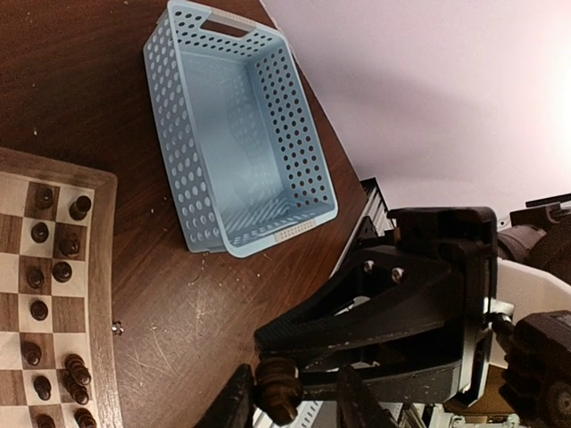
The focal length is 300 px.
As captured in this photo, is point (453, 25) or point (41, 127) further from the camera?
point (453, 25)

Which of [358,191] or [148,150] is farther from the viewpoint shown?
[358,191]

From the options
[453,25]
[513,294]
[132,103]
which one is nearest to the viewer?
[513,294]

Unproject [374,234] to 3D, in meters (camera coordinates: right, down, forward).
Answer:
(0.186, 0.027, 0.676)

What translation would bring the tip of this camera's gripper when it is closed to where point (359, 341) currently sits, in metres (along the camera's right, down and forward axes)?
(0.022, -0.011, 0.007)

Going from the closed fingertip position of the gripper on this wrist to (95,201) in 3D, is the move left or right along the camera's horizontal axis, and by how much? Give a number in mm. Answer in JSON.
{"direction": "left", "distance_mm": 178}

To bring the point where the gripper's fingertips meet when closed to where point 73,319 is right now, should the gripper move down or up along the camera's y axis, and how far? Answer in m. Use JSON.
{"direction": "down", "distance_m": 0.027}

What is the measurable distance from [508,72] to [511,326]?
59.6 centimetres

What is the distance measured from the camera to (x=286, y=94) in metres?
0.424

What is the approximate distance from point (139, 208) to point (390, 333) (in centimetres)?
27.5

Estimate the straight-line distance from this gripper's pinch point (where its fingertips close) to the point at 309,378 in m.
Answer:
0.018

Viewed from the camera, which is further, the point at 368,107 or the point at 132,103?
the point at 368,107

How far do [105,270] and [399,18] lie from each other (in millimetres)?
644

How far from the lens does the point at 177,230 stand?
318 mm

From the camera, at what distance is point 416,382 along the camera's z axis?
0.102 m

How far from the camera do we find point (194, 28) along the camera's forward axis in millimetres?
312

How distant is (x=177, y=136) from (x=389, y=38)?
0.493m

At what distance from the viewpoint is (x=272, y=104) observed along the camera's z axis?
1.450 feet

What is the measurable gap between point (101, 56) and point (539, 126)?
0.767 m

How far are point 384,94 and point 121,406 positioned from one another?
2.293 feet

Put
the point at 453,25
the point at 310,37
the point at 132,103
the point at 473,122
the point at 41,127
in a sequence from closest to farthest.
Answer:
the point at 41,127, the point at 132,103, the point at 453,25, the point at 473,122, the point at 310,37

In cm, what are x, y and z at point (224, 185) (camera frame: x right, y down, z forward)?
(-8.8, -4.9, 37.6)

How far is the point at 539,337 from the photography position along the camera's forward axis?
6.6cm

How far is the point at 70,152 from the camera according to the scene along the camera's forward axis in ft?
0.762

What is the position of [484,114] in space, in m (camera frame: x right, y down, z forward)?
(0.404, -0.229, 0.518)

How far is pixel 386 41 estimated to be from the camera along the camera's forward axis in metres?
0.526

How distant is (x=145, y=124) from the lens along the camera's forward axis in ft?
0.993
